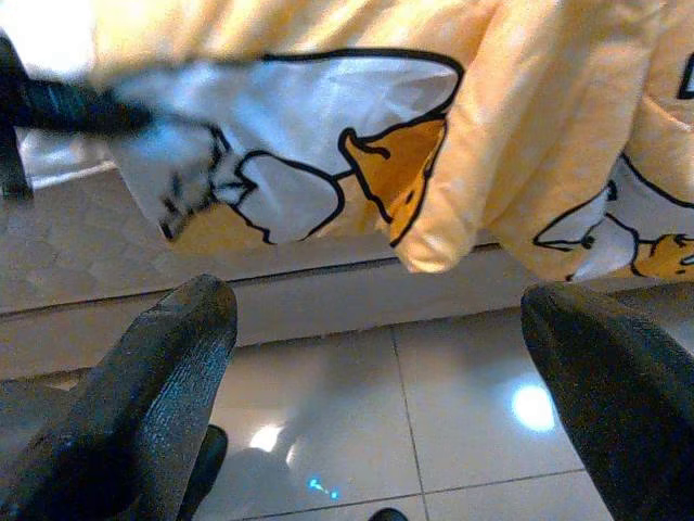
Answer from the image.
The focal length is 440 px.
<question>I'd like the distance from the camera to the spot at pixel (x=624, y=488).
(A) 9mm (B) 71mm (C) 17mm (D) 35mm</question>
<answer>B</answer>
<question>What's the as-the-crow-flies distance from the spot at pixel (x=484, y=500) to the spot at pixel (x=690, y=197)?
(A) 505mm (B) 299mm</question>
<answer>A</answer>
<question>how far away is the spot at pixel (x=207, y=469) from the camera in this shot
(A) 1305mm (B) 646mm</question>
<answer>B</answer>
